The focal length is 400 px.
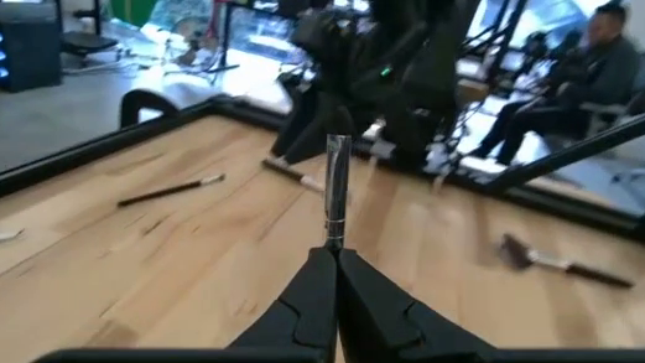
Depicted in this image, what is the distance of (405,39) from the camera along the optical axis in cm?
41.6

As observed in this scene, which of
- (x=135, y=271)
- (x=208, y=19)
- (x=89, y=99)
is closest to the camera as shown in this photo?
(x=135, y=271)

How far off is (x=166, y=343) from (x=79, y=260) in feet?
0.400

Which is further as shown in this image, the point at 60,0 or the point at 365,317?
the point at 60,0

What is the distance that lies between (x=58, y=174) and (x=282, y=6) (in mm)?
3648

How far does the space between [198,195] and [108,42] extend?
4066 millimetres

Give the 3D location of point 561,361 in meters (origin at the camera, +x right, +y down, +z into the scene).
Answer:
(0.021, 0.016, 0.036)

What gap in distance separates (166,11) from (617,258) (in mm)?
4947

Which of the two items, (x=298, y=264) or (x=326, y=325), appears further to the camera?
(x=298, y=264)

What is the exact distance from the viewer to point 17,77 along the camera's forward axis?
2.846 meters

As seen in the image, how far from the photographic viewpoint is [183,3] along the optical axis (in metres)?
4.454

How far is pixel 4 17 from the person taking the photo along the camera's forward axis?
265.9 cm

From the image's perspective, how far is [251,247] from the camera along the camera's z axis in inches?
15.87

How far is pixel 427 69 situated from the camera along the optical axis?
1.903ft

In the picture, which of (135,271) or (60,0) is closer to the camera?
(135,271)

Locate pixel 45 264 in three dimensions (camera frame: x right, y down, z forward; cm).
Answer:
(-23.2, 6.9, 31.7)

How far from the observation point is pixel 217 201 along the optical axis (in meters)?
0.467

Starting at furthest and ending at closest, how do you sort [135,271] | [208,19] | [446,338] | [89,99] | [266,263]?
[208,19] → [89,99] → [266,263] → [135,271] → [446,338]

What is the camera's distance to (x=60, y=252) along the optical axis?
0.335 meters

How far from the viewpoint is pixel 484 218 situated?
577mm

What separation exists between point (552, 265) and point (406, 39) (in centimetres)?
32.3

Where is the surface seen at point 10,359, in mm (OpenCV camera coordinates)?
(-200, 114, 238)

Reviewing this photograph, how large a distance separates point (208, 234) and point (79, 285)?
0.423 ft
